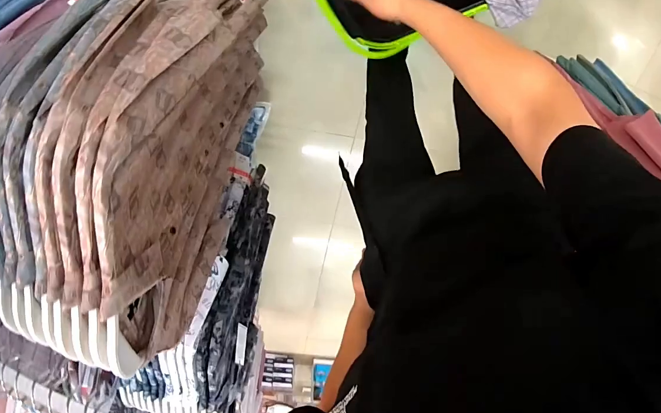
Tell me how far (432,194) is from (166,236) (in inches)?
17.23

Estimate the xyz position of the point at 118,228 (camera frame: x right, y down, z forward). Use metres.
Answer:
(-0.197, 0.025, 0.292)

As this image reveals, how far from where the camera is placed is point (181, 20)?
1.103 feet

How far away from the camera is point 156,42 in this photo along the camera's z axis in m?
0.31

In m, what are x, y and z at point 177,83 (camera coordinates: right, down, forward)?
(-0.162, -0.121, 0.336)

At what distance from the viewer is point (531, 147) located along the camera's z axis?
31.7cm

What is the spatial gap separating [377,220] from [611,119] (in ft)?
1.65

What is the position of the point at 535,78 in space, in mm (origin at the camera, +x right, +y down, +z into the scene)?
(211, -131, 314)

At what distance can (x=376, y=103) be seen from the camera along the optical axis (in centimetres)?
87.1

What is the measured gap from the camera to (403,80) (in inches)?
37.49

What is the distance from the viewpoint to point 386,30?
2.275 ft

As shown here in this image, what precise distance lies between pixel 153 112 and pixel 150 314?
28.0 centimetres

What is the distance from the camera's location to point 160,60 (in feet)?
1.00

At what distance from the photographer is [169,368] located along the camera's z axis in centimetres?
67.0

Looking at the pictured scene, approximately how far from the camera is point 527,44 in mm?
1101
